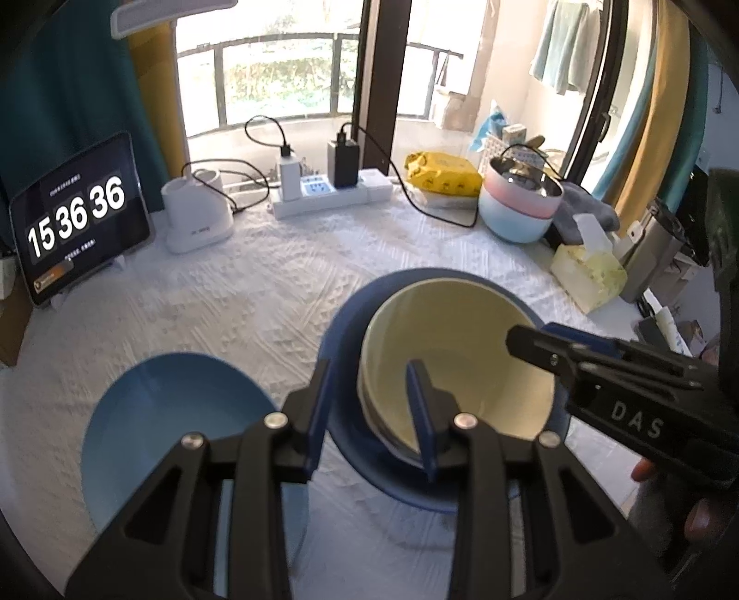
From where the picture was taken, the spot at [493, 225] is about 37 centimeters away.
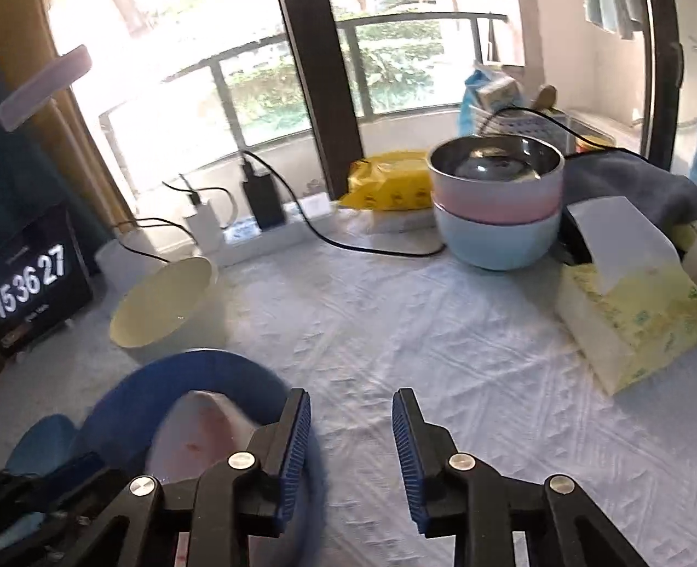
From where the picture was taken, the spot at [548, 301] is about 25 centimeters away.
